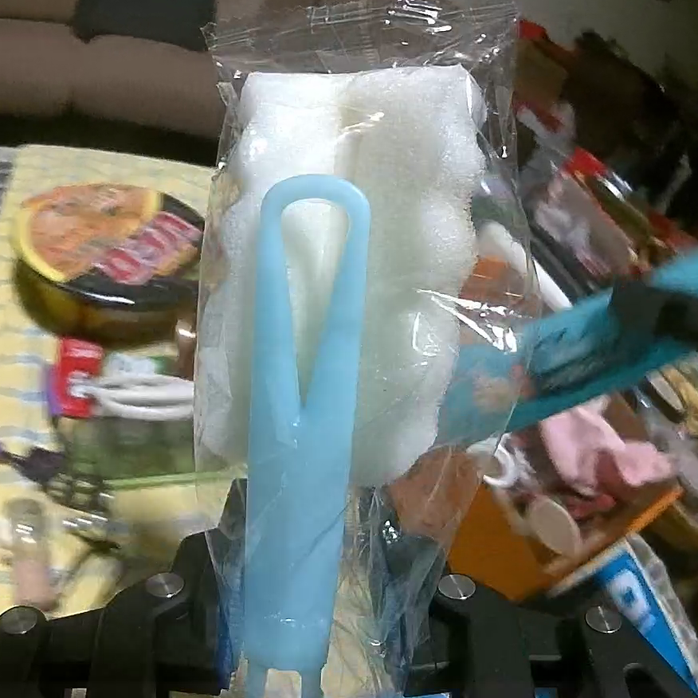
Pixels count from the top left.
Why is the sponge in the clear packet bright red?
The sponge in the packet isn't red; it's white.
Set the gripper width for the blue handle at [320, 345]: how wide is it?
The blue handle at [320, 345] is roughly 1.6 cm across.
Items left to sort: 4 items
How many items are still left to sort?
There are 4 items left to sort.
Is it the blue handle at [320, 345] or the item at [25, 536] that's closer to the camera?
Comparing the blue handle at [320, 345] and the item at [25, 536], the smaller distance from the camera belongs to the blue handle.
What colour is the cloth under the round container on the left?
Mostly pale yellow
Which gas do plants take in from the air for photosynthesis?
Carbon dioxide
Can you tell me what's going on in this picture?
A gripper holds a clear plastic packet containing a white sponge brush with a light blue handle, above a cluttered area with a round container, a yellow cloth and assorted items.
